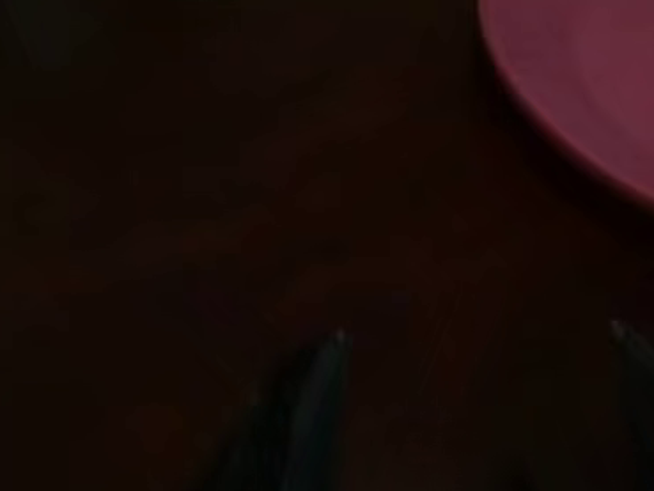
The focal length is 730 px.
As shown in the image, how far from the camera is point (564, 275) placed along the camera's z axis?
7.62 inches

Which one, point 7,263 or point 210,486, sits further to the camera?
point 7,263

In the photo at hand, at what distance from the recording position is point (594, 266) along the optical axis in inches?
7.67

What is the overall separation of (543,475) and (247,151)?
5.21 inches

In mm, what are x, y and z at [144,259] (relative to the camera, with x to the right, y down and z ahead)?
(-49, 4, 204)

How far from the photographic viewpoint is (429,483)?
15.4 cm

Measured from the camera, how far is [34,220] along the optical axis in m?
0.214

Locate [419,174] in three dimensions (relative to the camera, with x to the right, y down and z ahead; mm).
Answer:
(28, -22, 221)

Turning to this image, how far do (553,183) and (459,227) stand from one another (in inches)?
1.41

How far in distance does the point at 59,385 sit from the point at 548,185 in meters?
0.146

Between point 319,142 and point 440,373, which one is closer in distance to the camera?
point 440,373

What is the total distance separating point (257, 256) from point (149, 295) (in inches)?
1.19

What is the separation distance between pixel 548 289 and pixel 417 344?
41 millimetres

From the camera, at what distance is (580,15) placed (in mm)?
261

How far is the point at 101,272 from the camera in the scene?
20.2 cm

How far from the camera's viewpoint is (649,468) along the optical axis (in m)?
0.084

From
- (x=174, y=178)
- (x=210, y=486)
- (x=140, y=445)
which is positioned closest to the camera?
(x=210, y=486)

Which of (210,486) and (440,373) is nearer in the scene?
(210,486)

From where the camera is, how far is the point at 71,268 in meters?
0.203

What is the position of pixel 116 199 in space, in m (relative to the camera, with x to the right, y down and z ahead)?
(-0.061, -0.013, 0.218)

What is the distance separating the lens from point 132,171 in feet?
0.740

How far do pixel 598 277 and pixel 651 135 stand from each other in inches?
2.33

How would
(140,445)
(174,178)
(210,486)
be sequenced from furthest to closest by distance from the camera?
1. (174,178)
2. (140,445)
3. (210,486)
